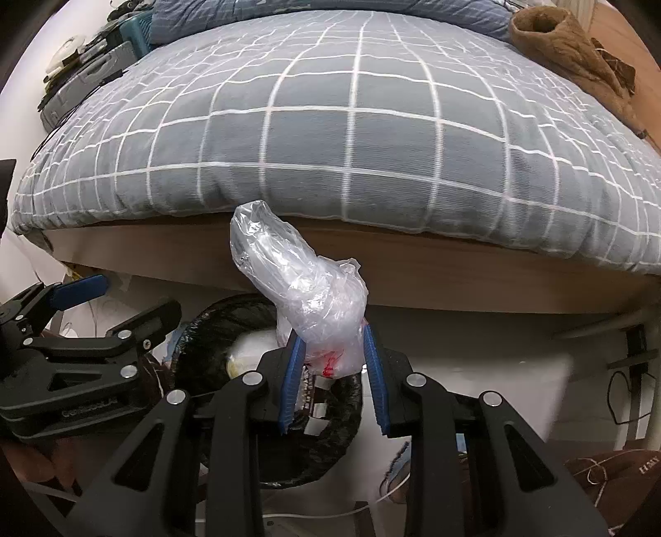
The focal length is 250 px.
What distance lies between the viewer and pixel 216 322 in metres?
0.35

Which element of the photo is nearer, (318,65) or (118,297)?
(318,65)

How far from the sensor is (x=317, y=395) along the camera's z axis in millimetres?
387

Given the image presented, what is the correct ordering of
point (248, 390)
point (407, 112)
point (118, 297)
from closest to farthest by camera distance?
point (248, 390), point (407, 112), point (118, 297)

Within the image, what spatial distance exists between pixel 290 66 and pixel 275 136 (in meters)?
0.07

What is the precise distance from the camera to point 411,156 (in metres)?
0.12

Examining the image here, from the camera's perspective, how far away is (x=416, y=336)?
554 mm

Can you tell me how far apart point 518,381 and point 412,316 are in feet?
1.14

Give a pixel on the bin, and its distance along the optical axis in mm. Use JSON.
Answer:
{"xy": [330, 450], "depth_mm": 252}

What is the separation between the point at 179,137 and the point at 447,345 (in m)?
0.61

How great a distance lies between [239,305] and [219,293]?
0.34m

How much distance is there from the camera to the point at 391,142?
0.12 metres

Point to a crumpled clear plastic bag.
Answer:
[301, 289]

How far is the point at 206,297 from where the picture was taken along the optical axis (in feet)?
2.07

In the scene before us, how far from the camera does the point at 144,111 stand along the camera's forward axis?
0.15 m

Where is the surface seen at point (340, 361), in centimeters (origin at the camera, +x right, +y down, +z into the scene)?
(0.2, 4.6, 12.1)

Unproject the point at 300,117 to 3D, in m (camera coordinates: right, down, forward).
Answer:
(-0.021, -0.087, 0.126)

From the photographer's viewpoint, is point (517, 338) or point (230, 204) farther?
point (517, 338)

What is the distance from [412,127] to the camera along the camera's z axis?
121 mm
